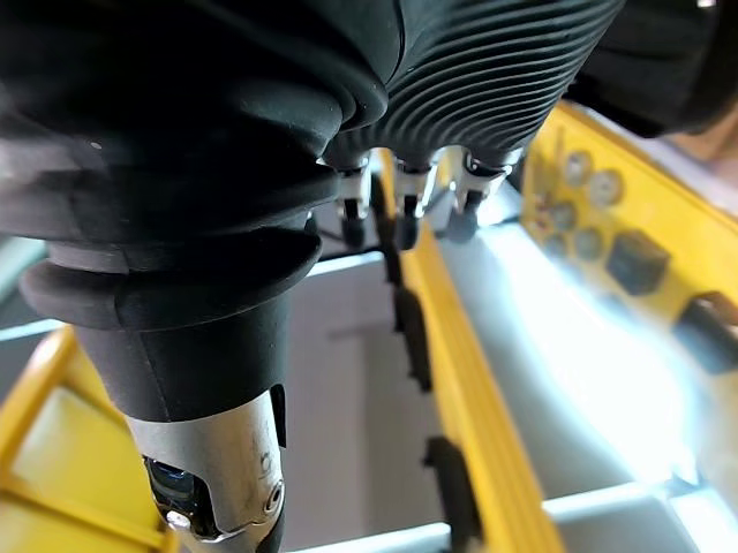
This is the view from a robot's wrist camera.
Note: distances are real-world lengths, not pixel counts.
* **the spot at pixel x=406, y=188 to the spot at pixel x=163, y=324 straight line:** 141 mm
* **the spot at pixel x=243, y=332 to the spot at pixel x=148, y=318 straight line:** 18 mm
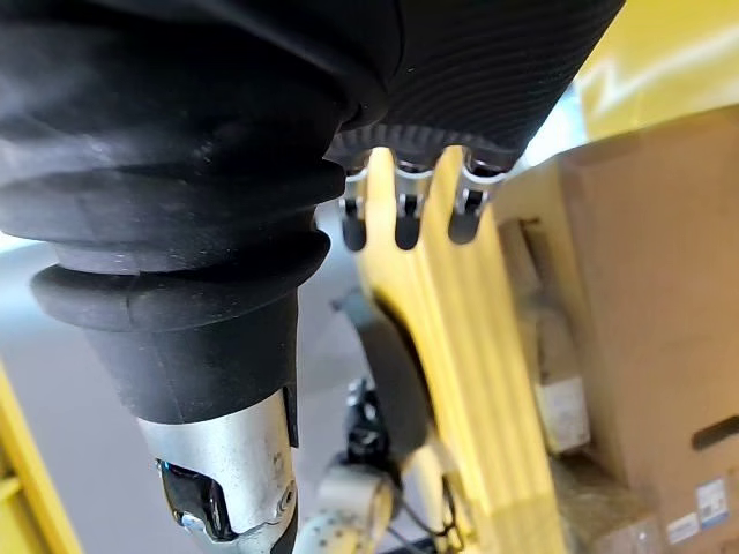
* **the spot at pixel x=416, y=32 to the spot at pixel x=162, y=438 straight line:** 102 mm
* **the spot at pixel x=393, y=58 to the spot at pixel x=221, y=403 straight line:** 82 mm
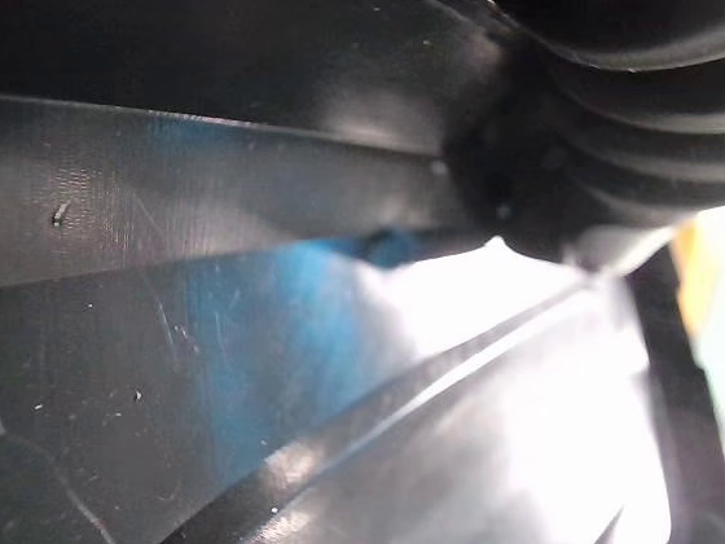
* **the spot at pixel x=294, y=466 to the spot at pixel x=80, y=321 straight line:** 50 mm
* **the spot at pixel x=158, y=342 to the spot at pixel x=61, y=149 straight line:** 37 mm
